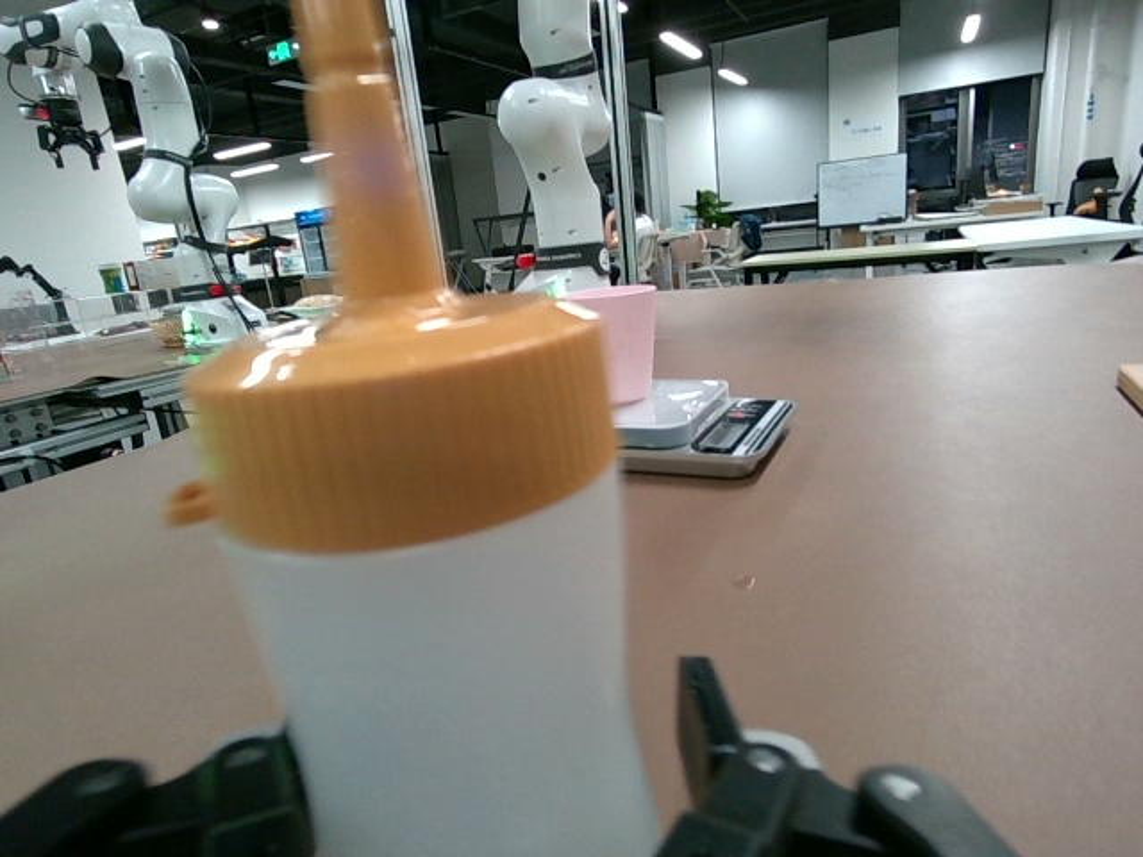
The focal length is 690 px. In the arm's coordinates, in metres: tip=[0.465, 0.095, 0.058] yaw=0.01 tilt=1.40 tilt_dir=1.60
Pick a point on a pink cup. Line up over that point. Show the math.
Pink cup: pixel (625, 307)
Where the gripper would land: below the picture
Error right in the picture ≈ 0.059 m
Error up in the picture ≈ 0.367 m
Picture right, in the arm's axes = (cos(yaw), sin(yaw)) = (cos(0.01), sin(0.01)) = (1.000, 0.010)
Picture up, in the arm's axes = (-sin(yaw), cos(yaw)) = (-0.010, 1.000)
Move = error right · picture right + error up · picture up = 0.059 · (1.000, 0.010) + 0.367 · (-0.010, 1.000) = (0.055, 0.368) m
Target = tip + move = (0.465, 0.095) + (0.055, 0.368) = (0.520, 0.463) m
Length of the move = √(0.055² + 0.368²) = 0.372 m
Lined up already (within 0.02 m)? 0.372 ≥ 0.02, so no
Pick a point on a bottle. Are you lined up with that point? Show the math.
Bottle: pixel (411, 490)
Where the gripper would land: below the picture
Error right in the picture ≈ -0.001 m
Error up in the picture ≈ -0.063 m (measured parallel to the ground, though from here the point appears above the landing spot)
Picture right, in the arm's axes = (cos(yaw), sin(yaw)) = (cos(0.01), sin(0.01)) = (1.000, 0.010)
Picture up, in the arm's axes = (-sin(yaw), cos(yaw)) = (-0.010, 1.000)
Move = error right · picture right + error up · picture up = -0.001 · (1.000, 0.010) + (-0.063) · (-0.010, 1.000) = (0.000, -0.063) m
Target = tip + move = (0.465, 0.095) + (0.000, -0.063) = (0.465, 0.032) m
Length of the move = √(0.000² + (-0.063)²) = 0.063 m
Lined up (within 0.02 m)? 0.063 ≥ 0.02, so no
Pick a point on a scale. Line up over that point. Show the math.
Scale: pixel (692, 429)
Where the gripper would land: below the picture
Error right in the picture ≈ 0.092 m
Error up in the picture ≈ 0.322 m
Picture right, in the arm's axes = (cos(yaw), sin(yaw)) = (cos(0.01), sin(0.01)) = (1.000, 0.010)
Picture up, in the arm's axes = (-sin(yaw), cos(yaw)) = (-0.010, 1.000)
Move = error right · picture right + error up · picture up = 0.092 · (1.000, 0.010) + 0.322 · (-0.010, 1.000) = (0.089, 0.323) m
Target = tip + move = (0.465, 0.095) + (0.089, 0.323) = (0.554, 0.418) m
Length of the move = √(0.089² + 0.323²) = 0.335 m
Lined up already (within 0.02 m)? 0.335 ≥ 0.02, so no
